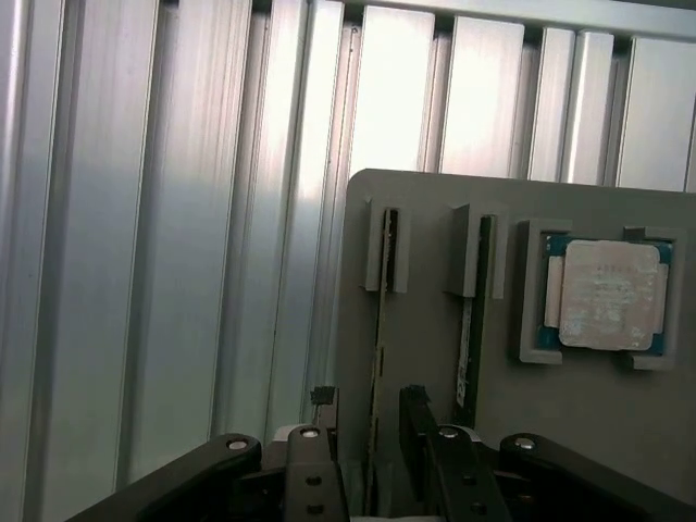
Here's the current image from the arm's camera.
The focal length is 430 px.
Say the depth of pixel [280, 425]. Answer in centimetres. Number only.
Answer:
18.6
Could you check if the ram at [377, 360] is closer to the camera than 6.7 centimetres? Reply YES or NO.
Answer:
NO.
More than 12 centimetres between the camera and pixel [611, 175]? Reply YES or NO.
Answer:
YES.
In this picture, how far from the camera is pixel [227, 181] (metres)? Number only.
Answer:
0.184
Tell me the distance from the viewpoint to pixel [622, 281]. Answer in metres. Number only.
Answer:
0.168
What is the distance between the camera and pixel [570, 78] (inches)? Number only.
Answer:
7.4
